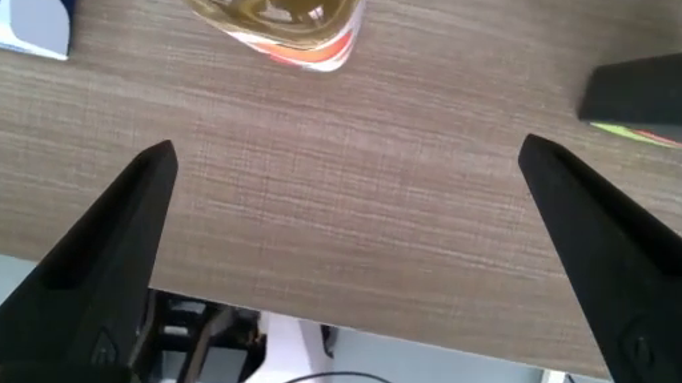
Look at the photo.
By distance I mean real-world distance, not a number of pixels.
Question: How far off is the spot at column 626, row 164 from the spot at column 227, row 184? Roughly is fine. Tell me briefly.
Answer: Around 22 cm.

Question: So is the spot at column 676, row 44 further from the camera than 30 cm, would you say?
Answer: no

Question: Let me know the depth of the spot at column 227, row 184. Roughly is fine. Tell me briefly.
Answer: Looks like 24 cm.

